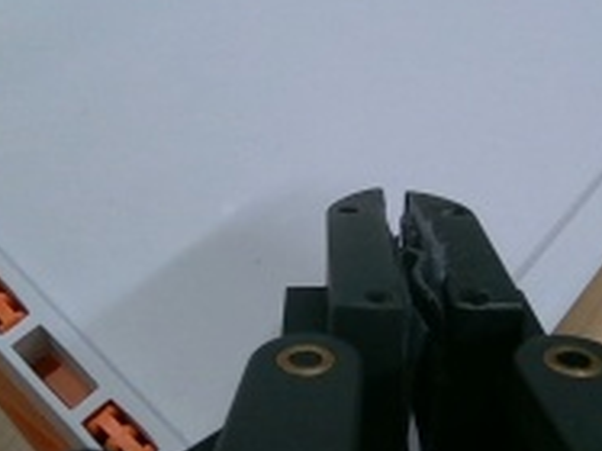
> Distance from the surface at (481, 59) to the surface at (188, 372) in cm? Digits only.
8.6
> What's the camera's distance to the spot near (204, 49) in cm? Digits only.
12.9
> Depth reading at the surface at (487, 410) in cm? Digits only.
8.1
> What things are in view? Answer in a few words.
A gripper, a flat white surface, a slotted pale strip, orange pieces
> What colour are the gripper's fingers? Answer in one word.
Black
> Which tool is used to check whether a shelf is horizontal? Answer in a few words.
A spirit level
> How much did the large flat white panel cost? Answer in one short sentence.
The photo can't show what the panel cost.
